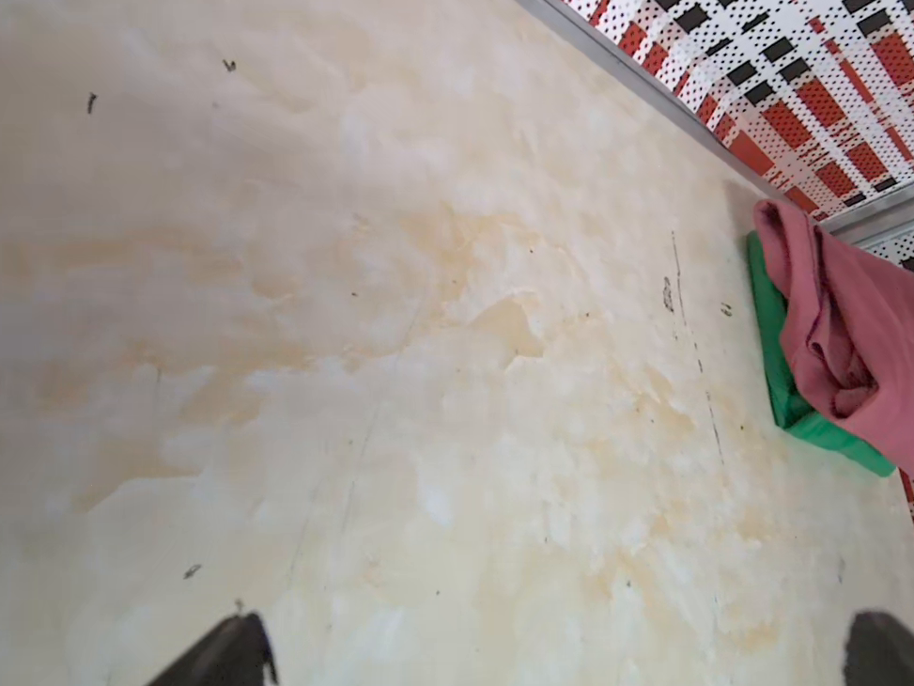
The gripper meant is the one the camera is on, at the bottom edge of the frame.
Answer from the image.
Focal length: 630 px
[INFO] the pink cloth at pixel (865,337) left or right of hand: Right.
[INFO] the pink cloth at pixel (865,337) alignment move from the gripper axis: Right by 8.9 inches, then down by 5.5 inches.
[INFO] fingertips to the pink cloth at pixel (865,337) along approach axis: 12.7 inches.
